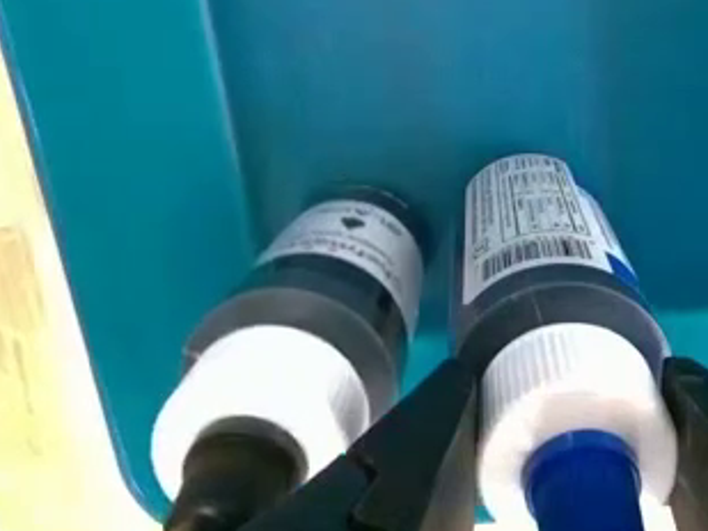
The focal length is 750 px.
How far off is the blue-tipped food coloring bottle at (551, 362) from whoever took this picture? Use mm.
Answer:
Estimated at 90 millimetres.
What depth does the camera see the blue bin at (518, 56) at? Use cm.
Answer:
The depth is 16.9 centimetres.
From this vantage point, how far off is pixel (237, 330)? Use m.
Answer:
Maybe 0.111 metres.
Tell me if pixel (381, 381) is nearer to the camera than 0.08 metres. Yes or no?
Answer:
no
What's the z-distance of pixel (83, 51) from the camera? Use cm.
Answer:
13.6 centimetres.
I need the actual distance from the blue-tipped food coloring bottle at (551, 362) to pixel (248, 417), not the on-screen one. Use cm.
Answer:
Roughly 3.9 centimetres.
